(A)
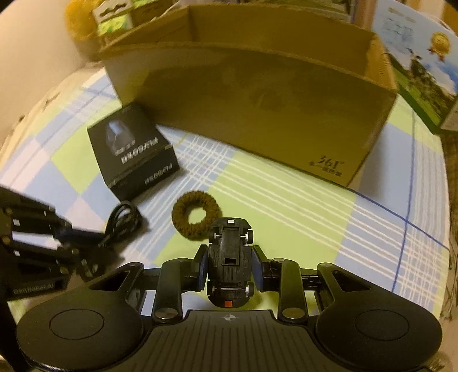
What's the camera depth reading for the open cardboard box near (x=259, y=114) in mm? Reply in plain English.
Somewhere near 195 mm.
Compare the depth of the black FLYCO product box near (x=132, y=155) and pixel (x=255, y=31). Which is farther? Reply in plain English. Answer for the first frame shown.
Pixel (x=255, y=31) is more distant.
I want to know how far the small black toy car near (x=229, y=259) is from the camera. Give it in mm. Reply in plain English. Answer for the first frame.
Approximately 126 mm.
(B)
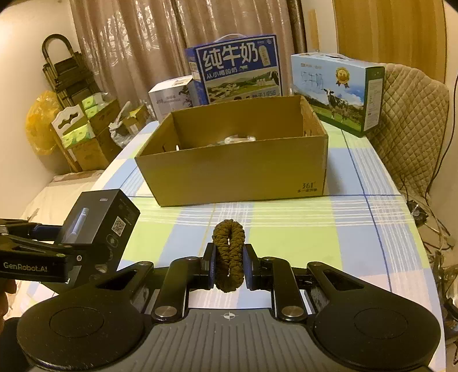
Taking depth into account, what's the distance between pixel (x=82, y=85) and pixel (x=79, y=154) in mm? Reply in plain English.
approx 904 mm
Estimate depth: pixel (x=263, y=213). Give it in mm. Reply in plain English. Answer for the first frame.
Maybe 209 mm.
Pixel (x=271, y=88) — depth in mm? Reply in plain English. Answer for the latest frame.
Looks like 553 mm.
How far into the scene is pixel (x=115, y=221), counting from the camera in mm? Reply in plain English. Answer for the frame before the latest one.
About 190 mm.
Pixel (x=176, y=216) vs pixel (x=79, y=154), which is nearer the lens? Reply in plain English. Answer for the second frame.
Pixel (x=176, y=216) is closer.
